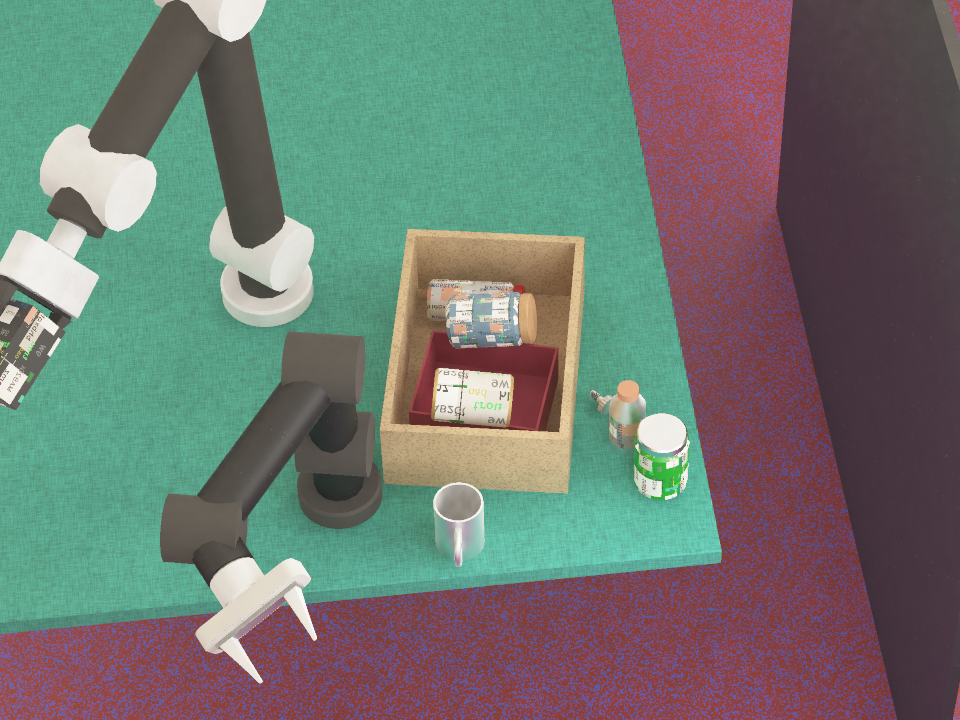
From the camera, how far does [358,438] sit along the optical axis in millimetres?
3853

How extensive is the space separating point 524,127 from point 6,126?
819 millimetres

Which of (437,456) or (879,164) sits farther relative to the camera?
(879,164)

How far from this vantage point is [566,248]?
4.14 m

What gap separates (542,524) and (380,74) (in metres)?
0.94

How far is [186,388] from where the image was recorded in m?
4.13

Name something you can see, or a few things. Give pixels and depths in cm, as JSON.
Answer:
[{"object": "jar", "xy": [661, 456], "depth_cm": 389.9}, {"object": "can", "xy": [472, 397], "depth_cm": 392.6}]

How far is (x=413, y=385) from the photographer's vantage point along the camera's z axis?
411.8 cm

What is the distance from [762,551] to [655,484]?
0.96m

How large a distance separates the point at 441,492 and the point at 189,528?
0.40m

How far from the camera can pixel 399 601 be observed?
4.81m

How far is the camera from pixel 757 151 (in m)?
5.48

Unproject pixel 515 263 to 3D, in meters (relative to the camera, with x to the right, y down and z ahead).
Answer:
(0.052, -0.142, 4.178)

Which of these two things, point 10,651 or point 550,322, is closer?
point 550,322

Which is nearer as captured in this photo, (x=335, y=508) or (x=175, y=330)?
(x=335, y=508)

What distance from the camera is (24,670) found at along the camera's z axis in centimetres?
474.1

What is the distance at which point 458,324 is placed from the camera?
4.04m

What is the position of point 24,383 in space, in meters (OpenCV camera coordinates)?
(-0.592, 0.031, 3.688)
